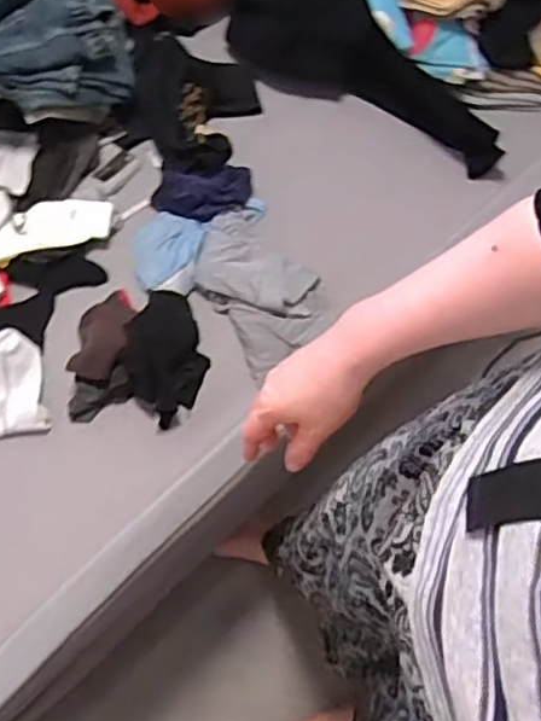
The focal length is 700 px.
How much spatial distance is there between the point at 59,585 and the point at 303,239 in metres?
0.651

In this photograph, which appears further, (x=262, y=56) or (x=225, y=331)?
(x=262, y=56)

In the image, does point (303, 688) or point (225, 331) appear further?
point (303, 688)

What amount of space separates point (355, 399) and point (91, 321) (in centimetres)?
56.7

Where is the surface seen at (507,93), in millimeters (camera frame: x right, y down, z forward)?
(432, -487, 1242)

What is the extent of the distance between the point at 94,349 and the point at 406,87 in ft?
2.280

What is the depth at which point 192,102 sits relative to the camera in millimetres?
1155

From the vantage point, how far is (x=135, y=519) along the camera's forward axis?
943 millimetres

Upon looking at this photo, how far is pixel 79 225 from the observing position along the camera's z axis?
1052mm

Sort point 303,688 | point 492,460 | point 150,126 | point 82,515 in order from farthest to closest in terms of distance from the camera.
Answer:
point 303,688 → point 150,126 → point 82,515 → point 492,460

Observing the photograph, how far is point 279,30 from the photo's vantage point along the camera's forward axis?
118.9 centimetres

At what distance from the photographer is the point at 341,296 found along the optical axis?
121.7 cm

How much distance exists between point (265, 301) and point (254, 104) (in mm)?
432

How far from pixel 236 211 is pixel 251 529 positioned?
58.2cm

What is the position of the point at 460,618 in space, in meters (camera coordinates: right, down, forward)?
(0.100, 0.133, 0.412)

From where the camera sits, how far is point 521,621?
370mm

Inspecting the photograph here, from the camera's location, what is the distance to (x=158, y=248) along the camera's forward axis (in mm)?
1065

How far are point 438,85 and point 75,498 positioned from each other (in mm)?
880

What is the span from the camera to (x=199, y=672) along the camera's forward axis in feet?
4.493

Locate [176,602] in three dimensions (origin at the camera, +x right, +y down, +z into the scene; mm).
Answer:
(-180, 441, 1420)

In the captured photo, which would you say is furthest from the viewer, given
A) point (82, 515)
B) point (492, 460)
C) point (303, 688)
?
point (303, 688)

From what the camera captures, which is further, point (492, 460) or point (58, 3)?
point (58, 3)

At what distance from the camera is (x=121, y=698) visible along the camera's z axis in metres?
1.341
